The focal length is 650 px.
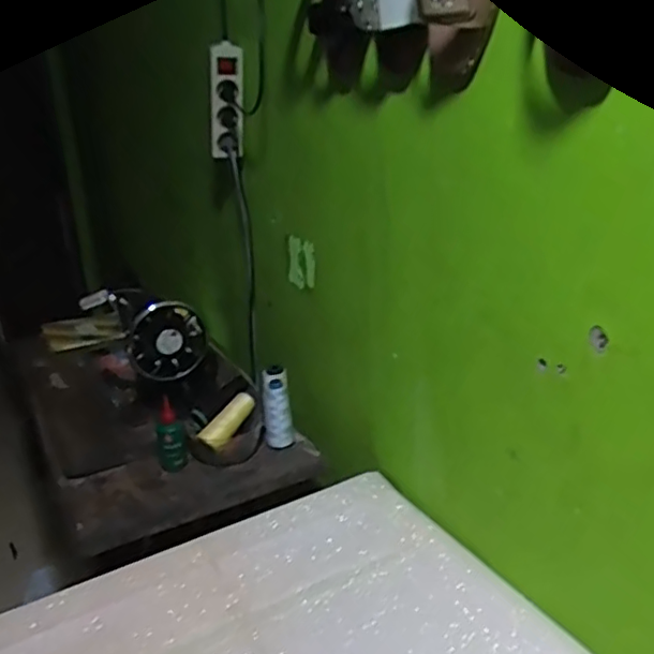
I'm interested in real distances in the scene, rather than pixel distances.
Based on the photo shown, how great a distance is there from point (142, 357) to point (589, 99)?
2.520 ft

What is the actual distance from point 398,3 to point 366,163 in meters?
0.211

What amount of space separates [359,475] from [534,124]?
547 mm

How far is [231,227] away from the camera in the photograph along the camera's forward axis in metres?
1.292

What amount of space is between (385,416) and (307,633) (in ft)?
1.013

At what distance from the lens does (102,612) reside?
749mm

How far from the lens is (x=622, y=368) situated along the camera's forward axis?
0.557 meters

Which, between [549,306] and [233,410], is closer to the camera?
[549,306]

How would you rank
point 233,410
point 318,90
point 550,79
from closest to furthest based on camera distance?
point 550,79
point 318,90
point 233,410

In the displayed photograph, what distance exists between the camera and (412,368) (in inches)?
33.11

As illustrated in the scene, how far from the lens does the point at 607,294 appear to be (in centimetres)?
55.9

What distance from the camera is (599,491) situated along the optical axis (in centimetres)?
60.5

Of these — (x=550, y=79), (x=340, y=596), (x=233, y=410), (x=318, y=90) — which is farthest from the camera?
(x=233, y=410)

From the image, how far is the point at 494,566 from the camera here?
77.8 cm

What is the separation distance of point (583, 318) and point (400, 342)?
307mm

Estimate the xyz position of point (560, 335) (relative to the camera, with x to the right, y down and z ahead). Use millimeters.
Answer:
(218, 8, 608)

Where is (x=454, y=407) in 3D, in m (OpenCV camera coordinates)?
(0.152, 0.097, 0.778)

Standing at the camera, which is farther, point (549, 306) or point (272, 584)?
point (272, 584)

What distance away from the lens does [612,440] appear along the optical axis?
0.581 metres

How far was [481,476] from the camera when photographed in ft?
2.472

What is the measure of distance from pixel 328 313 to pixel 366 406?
0.162 metres

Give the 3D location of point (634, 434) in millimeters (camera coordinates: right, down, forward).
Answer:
(266, 93, 563)

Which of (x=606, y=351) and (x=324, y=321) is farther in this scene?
(x=324, y=321)
